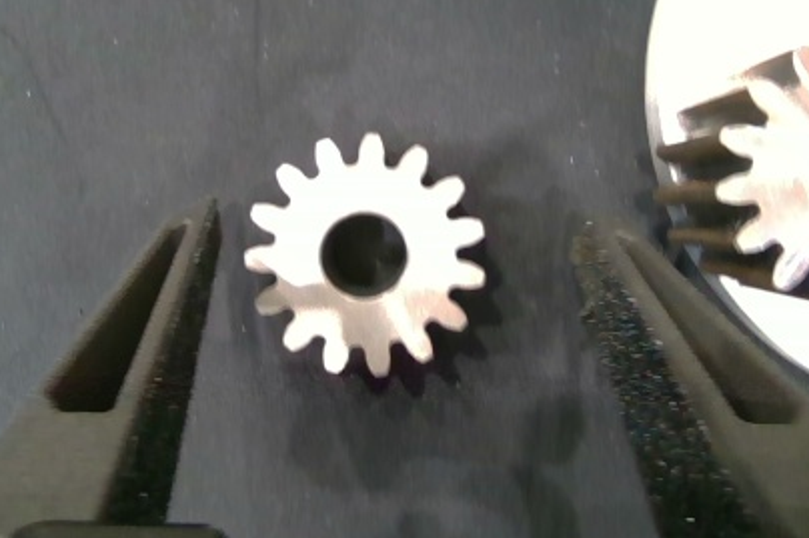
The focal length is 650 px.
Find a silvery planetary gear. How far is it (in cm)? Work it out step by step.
Position in the image: (363, 197)
Edges: (245, 256), (457, 256)
Apparent size = 457 - 245 = 212 px
True size ~ 3.7 cm
Depth = focal length * true size / apparent size = 650 * 3.7 / 212 = 11.3 cm
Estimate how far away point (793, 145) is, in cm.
10.0
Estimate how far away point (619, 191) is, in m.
0.134
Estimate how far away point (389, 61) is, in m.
0.135
